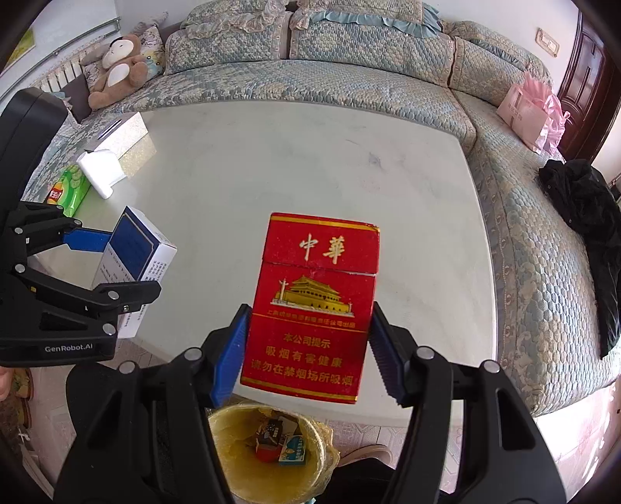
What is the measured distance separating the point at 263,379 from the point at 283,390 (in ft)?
0.035

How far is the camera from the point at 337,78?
85.7cm

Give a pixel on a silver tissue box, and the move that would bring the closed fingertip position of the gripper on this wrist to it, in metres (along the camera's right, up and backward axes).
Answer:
(124, 140), offset (-0.544, 0.355, -0.352)

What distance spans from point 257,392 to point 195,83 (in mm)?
1349

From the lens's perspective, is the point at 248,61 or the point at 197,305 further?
the point at 248,61

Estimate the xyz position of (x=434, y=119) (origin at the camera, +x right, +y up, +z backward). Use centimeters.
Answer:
(46.8, 49.3, -72.2)

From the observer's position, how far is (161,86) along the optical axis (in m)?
0.998

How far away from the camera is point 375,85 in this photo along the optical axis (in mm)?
834

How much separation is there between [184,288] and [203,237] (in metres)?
0.089

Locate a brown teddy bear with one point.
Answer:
[117, 66]

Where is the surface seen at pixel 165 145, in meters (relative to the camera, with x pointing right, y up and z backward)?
(-0.385, 0.275, -0.502)

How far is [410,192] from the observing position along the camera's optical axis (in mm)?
407

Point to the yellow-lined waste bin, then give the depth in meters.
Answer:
(268, 450), 0.455 meters

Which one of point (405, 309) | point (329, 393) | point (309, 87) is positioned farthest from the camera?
point (309, 87)

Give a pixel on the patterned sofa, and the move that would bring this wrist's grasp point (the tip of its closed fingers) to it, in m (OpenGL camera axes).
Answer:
(349, 74), offset (0.182, 0.868, -0.771)

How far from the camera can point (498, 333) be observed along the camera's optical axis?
447mm

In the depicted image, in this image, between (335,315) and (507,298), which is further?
(507,298)

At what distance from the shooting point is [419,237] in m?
0.356

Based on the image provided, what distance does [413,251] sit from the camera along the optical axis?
1.125ft

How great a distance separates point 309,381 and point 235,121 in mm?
622

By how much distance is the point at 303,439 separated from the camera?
0.473 meters
